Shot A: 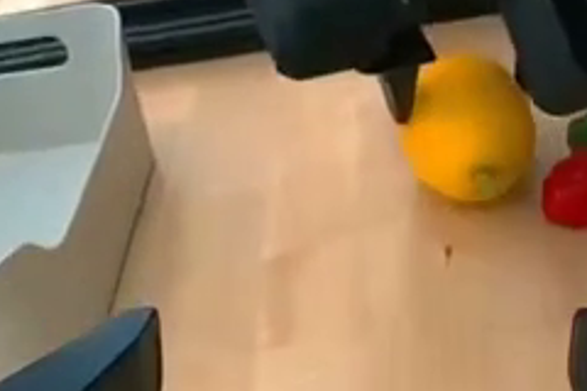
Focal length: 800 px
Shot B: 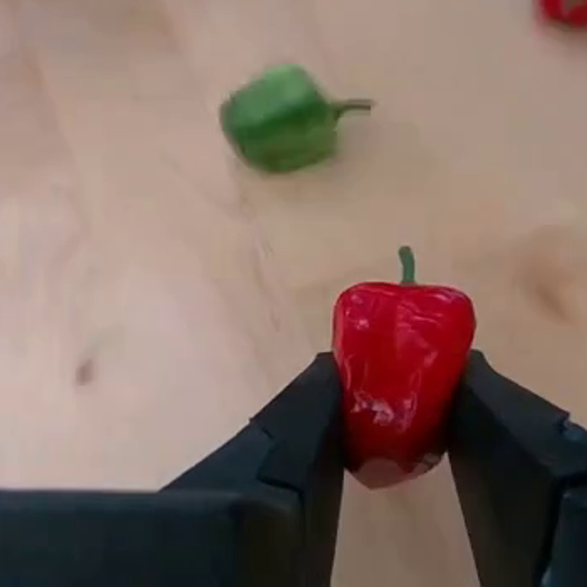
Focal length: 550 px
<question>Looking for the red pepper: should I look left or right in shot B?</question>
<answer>Right.</answer>
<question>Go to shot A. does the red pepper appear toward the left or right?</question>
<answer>Right.</answer>
